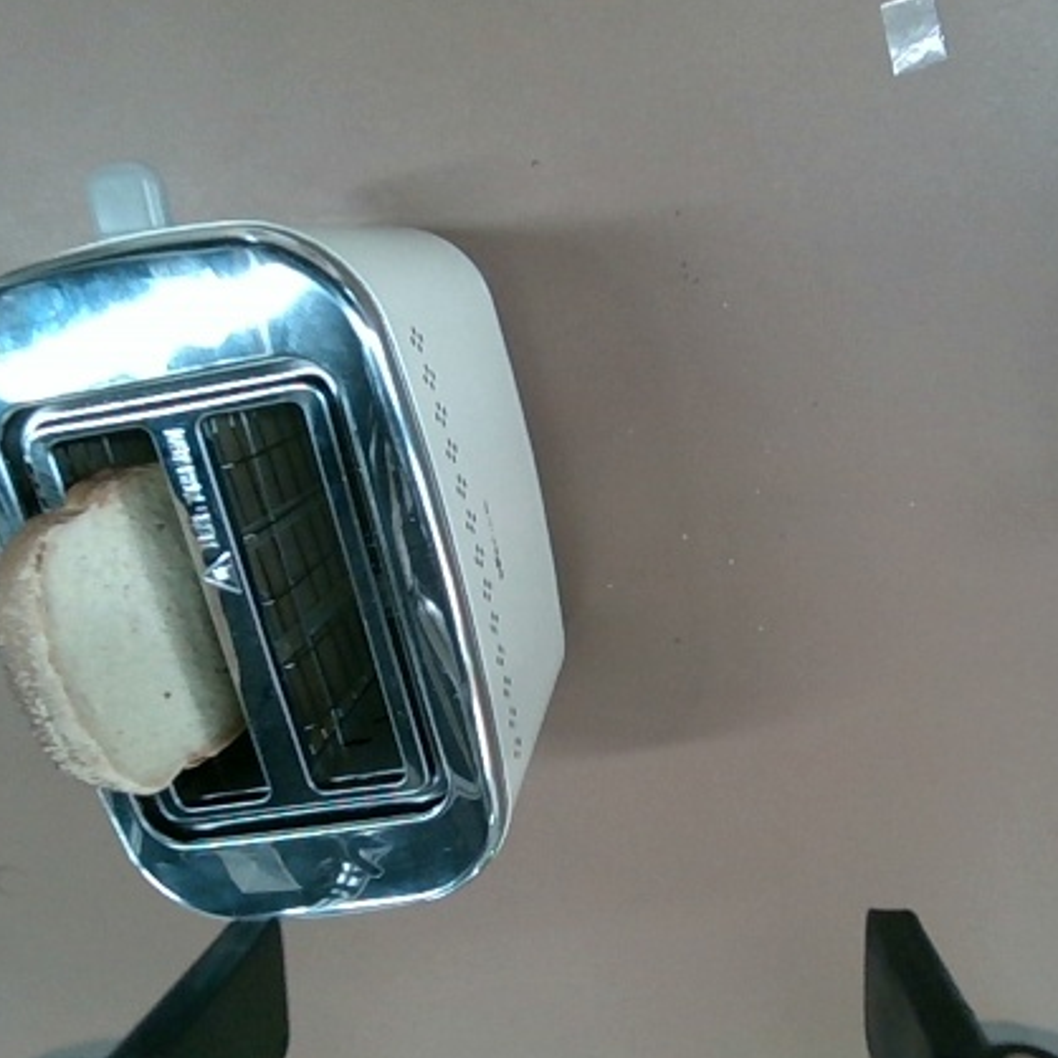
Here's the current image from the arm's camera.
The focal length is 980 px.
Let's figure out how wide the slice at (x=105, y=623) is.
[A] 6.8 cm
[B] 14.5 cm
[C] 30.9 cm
[A] 6.8 cm
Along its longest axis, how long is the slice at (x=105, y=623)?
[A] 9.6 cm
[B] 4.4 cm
[A] 9.6 cm
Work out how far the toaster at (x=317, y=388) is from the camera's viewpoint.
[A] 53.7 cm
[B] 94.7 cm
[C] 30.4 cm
[C] 30.4 cm
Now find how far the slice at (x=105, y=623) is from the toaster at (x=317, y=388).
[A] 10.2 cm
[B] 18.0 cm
[A] 10.2 cm
